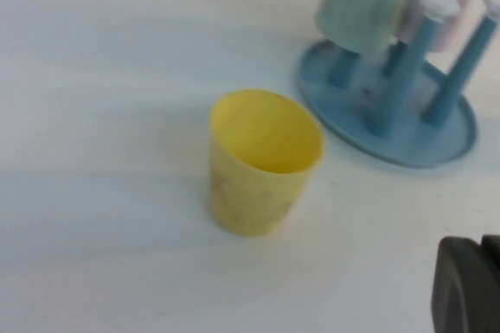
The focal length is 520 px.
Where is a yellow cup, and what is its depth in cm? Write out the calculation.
Position in the image: (266, 137)
Edges: (265, 233), (267, 91)
Size in pixels = sqrt((267 - 265)**2 + (233 - 91)**2) = 142 px
True size ~ 10.3 cm
Distance = focal length * true size / size in pixels = 520 * 10.3 / 142 = 37.7 cm
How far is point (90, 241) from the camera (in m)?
0.353
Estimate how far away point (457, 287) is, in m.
0.093
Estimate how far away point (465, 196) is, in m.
0.476
